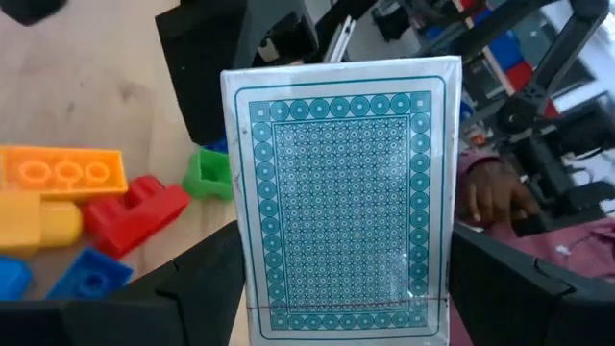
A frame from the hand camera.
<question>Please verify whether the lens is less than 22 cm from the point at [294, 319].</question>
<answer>Yes</answer>
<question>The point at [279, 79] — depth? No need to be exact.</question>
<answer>8 cm</answer>
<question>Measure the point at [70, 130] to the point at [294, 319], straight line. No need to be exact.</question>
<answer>22 cm</answer>
